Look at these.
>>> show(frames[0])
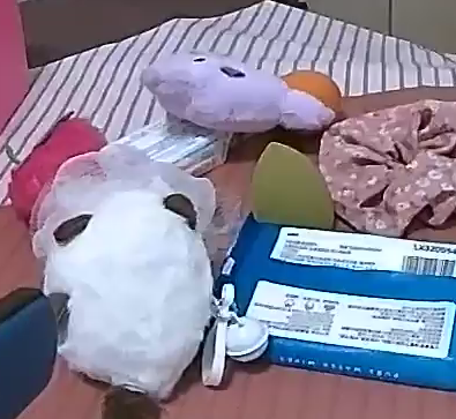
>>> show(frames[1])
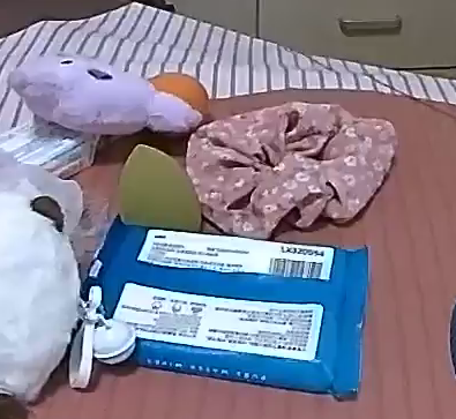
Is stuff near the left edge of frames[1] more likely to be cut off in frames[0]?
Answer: No
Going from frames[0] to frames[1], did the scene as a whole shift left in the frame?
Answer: Yes
